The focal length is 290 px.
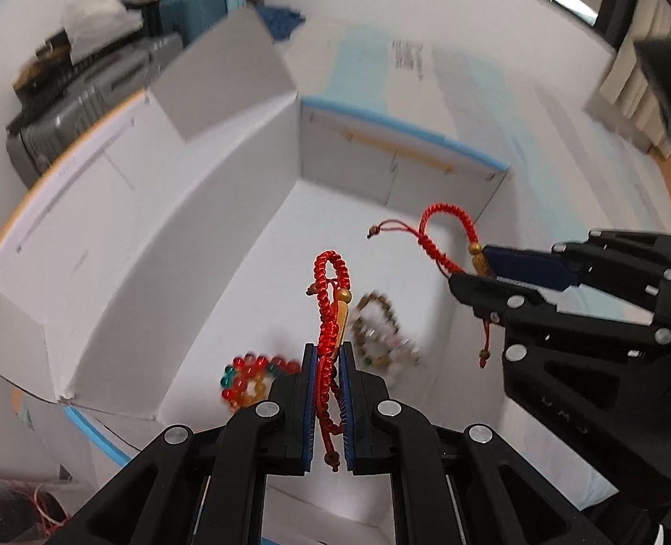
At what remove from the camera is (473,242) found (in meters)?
0.155

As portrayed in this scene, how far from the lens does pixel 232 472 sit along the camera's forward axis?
0.049 meters

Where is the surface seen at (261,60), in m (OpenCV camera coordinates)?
(-0.075, -0.223, 0.242)

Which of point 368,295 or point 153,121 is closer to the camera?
point 368,295

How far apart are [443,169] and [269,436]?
0.284 metres

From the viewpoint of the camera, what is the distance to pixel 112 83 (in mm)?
348

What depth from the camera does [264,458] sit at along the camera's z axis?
0.061 m

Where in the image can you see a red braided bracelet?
[330,295]

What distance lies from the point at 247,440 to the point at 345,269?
0.097 meters

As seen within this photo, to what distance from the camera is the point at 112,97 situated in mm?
358

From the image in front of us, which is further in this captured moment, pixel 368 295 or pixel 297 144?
pixel 297 144

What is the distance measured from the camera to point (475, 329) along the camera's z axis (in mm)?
213

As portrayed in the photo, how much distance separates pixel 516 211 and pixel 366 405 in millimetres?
209

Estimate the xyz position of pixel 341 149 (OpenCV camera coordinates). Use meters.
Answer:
(0.008, -0.135, 0.305)

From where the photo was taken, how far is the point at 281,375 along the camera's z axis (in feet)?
0.748

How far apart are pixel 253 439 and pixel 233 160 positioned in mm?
214

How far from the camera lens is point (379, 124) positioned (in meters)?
0.261

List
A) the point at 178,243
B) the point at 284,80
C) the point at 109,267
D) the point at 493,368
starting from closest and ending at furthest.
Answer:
the point at 493,368 < the point at 178,243 < the point at 284,80 < the point at 109,267
